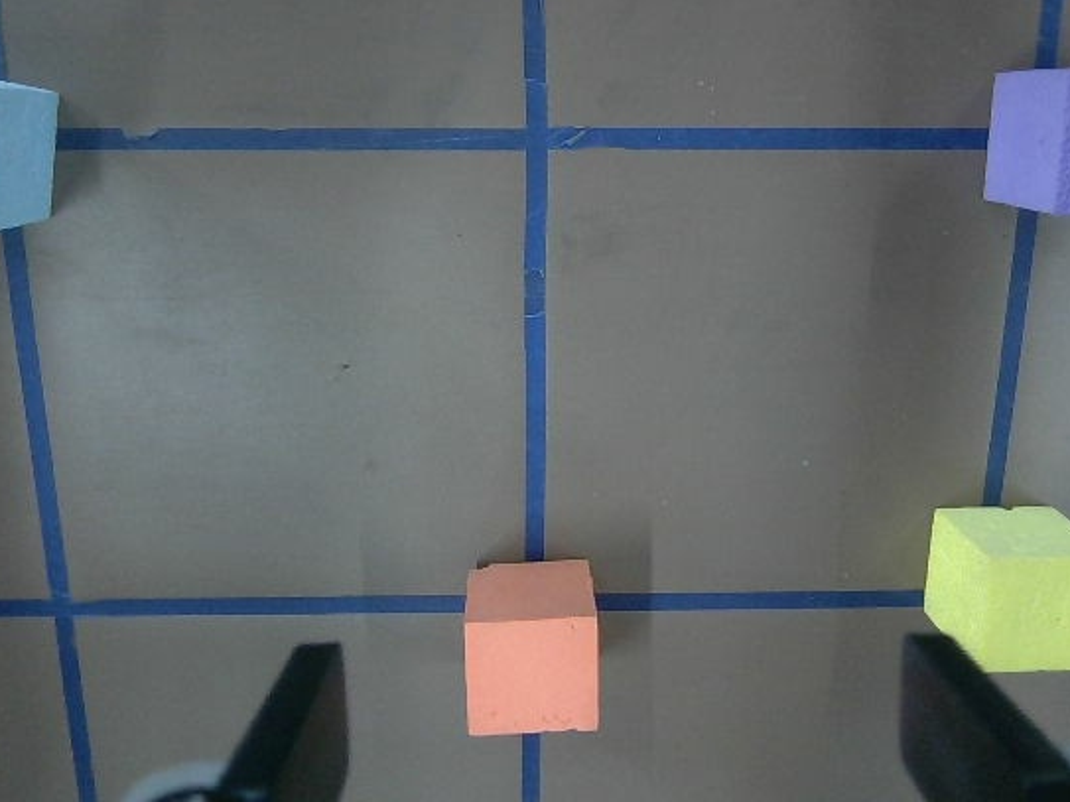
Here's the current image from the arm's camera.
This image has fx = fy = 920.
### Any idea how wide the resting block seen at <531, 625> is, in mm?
Measured across, the resting block seen at <531, 625> comes to 60 mm.

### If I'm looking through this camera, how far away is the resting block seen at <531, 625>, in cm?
In camera coordinates, the resting block seen at <531, 625> has a depth of 41.7 cm.

